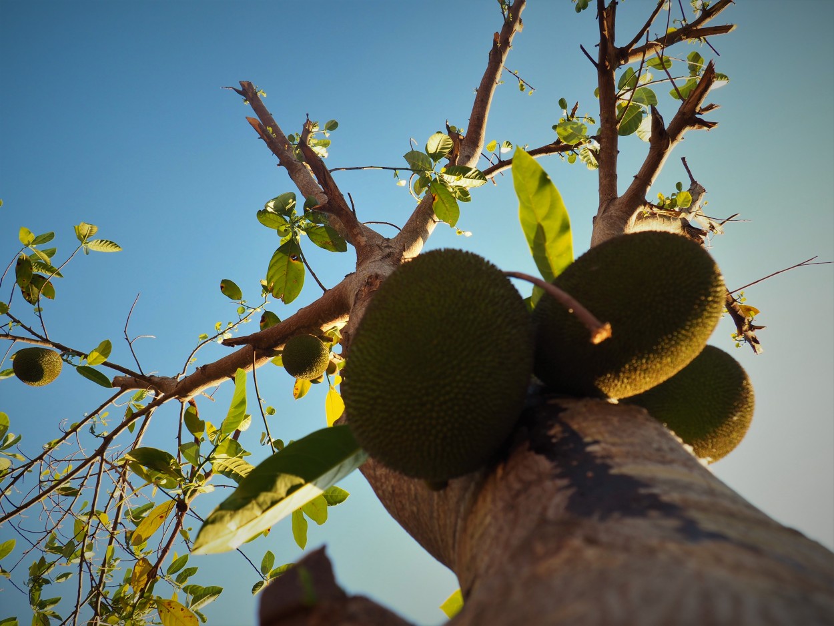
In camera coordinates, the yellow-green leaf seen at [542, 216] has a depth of 649 mm.
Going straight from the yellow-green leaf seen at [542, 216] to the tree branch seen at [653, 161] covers 415 mm.
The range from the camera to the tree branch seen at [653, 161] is 947 mm.
